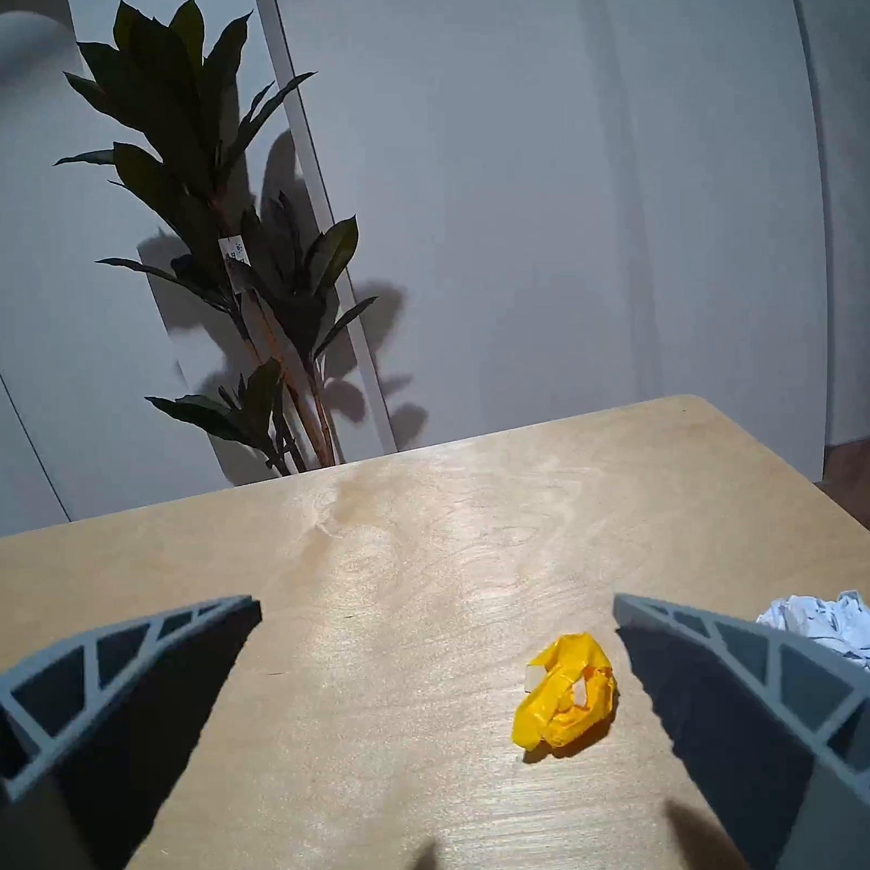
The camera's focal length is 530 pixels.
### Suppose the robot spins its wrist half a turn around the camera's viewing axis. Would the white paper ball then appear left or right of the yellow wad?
left

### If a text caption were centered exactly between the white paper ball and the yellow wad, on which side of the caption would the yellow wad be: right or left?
left

